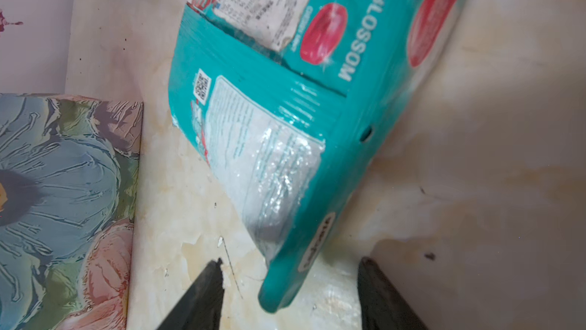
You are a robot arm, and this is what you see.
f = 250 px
Question: whats the distance gripper tips -> the teal packet
No need to be exact. Write numbers in words.
Answer: three inches

